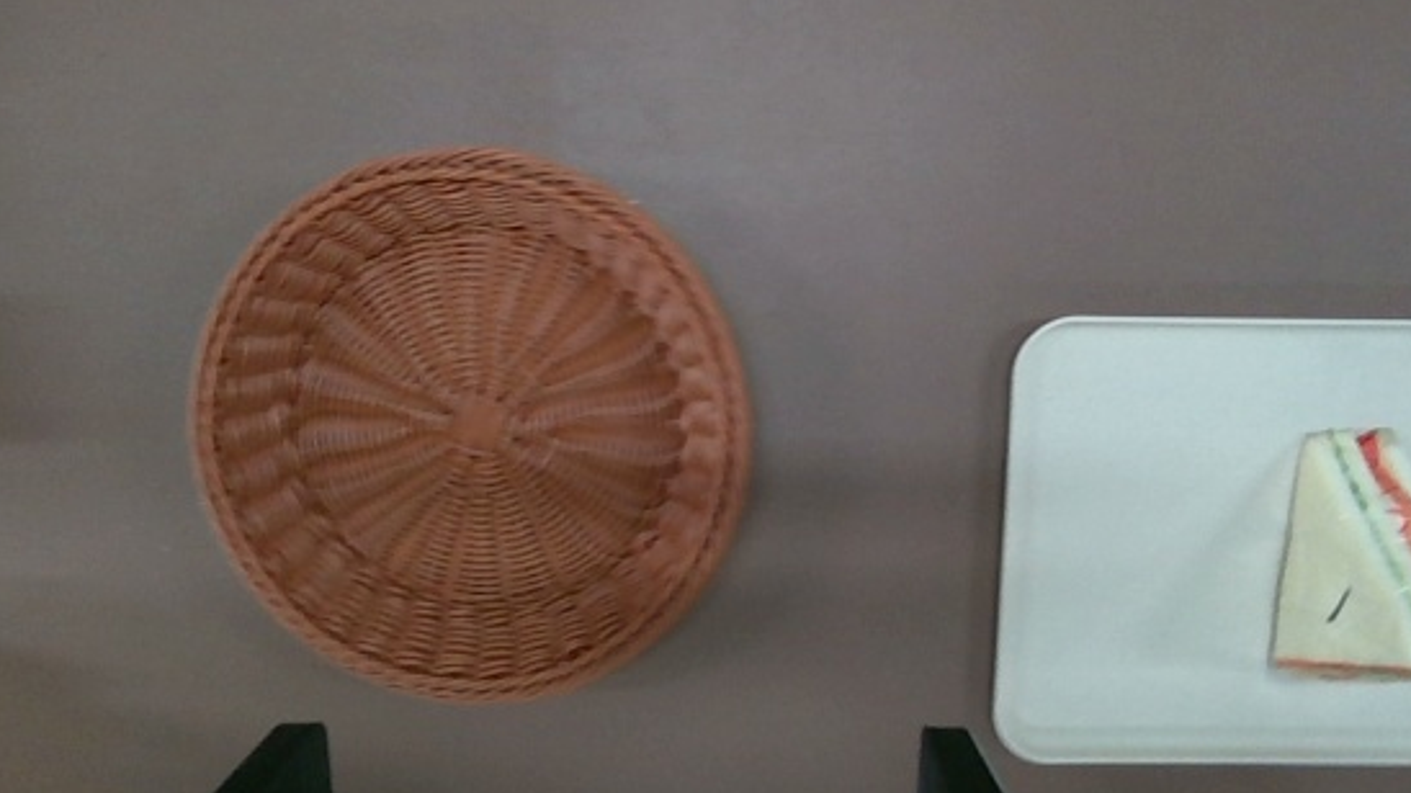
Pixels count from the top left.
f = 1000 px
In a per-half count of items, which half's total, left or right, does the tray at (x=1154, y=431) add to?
Right.
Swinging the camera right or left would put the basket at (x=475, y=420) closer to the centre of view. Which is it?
Left.
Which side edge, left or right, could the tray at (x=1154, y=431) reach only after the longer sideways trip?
Left.
